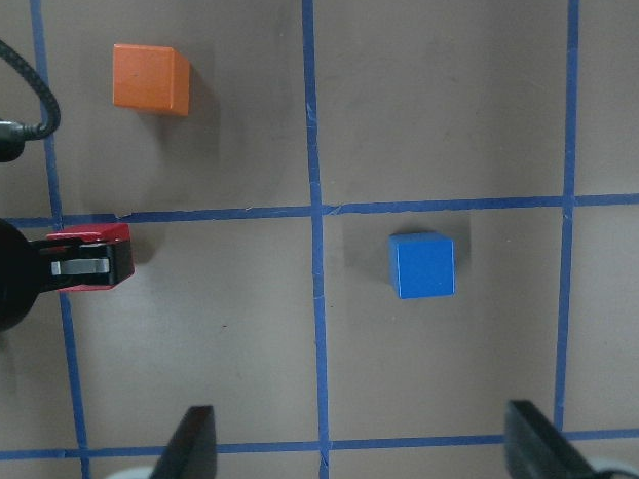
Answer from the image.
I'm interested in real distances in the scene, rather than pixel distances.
Measured point to point, pixel x=405, y=337 and pixel x=202, y=180 are 0.24 m apart.
The range from the camera to pixel x=624, y=380 is 0.47 m.
Pixel x=285, y=179 has a depth from the camera of 0.44 m.
The camera's distance to pixel x=571, y=53 comes out to 0.43 m.
In this image, the depth of pixel x=248, y=303 is roughly 0.46 m.
Measured from the camera, pixel x=298, y=419 is 0.48 m away.
Pixel x=202, y=180 has a depth from the camera of 0.44 m.
Pixel x=405, y=337 lies at roughly 0.46 m from the camera.
